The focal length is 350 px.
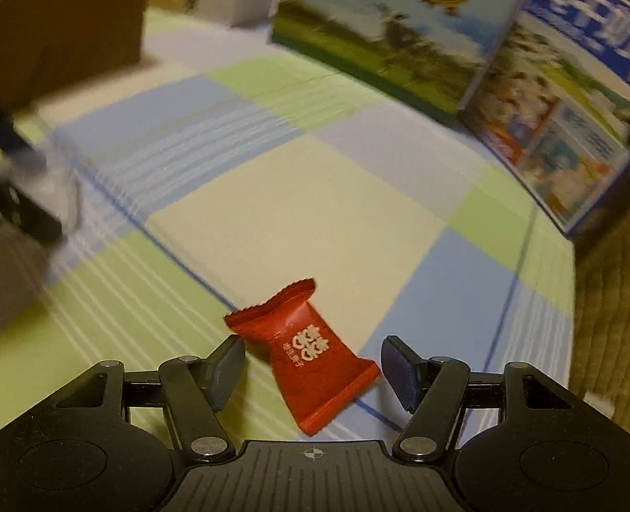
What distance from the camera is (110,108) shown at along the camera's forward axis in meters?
0.256

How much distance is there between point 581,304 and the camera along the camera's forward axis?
430mm

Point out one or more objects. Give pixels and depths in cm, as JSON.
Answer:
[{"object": "red candy packet", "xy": [307, 355], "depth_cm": 15.2}]

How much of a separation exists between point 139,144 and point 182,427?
23.6cm

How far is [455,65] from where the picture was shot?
34.9cm

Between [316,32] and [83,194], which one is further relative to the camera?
[316,32]

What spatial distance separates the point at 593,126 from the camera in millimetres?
278

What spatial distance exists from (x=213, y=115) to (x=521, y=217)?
0.318 metres

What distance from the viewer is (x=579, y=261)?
415mm

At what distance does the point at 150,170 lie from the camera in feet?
0.734

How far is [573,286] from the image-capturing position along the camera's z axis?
11.28 inches

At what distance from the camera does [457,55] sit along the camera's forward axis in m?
0.339

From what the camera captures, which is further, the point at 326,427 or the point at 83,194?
the point at 83,194

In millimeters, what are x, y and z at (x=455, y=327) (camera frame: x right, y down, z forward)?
(89, 46, 213)

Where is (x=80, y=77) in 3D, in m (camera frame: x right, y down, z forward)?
(-0.238, -0.182, 0.273)

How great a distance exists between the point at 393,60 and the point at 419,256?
27.2cm

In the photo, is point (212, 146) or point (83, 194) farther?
point (212, 146)

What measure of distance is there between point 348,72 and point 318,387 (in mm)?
395
